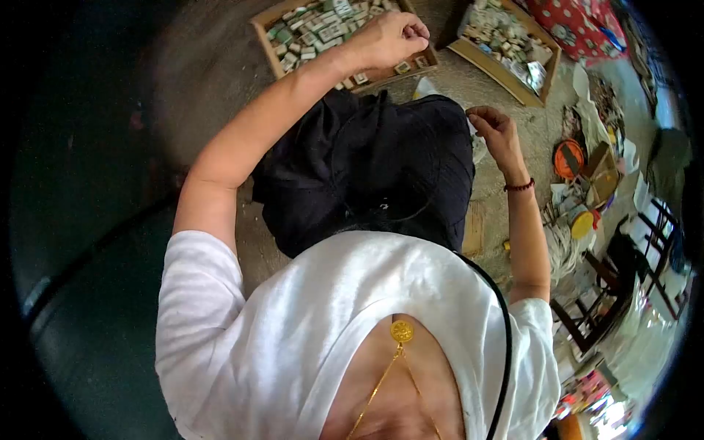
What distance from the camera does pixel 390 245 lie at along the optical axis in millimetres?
236

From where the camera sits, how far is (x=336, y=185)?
347 mm

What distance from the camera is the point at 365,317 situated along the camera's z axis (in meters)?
0.181

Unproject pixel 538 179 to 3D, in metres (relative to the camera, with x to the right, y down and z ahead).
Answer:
(0.689, -0.145, 0.627)

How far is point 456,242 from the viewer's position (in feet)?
1.398

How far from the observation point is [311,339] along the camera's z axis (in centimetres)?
15.5

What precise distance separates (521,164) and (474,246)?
1.960 ft

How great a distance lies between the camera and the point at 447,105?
363 millimetres

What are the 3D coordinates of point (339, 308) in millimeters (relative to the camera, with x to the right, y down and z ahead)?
(-12, 75, 178)

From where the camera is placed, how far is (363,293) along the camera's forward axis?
0.647ft

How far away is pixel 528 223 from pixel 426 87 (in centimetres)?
49.5

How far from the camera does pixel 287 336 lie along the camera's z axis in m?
0.156

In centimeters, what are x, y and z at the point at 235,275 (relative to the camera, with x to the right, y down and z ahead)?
(-10.8, 5.3, 18.2)

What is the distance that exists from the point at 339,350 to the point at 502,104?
2.614 feet

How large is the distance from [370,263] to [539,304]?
261 millimetres

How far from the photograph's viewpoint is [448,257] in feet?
0.730

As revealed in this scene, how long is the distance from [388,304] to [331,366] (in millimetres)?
81
